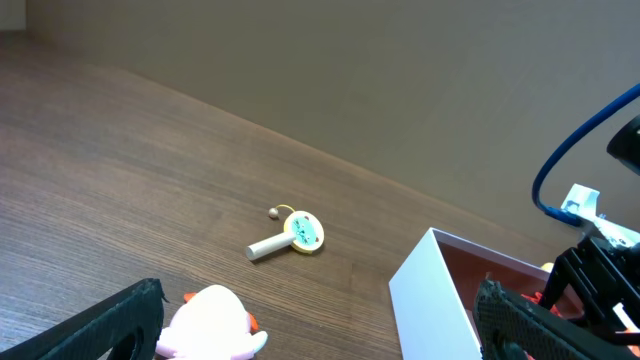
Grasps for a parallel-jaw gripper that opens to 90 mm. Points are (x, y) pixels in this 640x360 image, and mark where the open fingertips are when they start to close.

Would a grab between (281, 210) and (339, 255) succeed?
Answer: Yes

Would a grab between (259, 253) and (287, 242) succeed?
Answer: No

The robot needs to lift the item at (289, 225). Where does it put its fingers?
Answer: [[264, 228], [334, 241]]

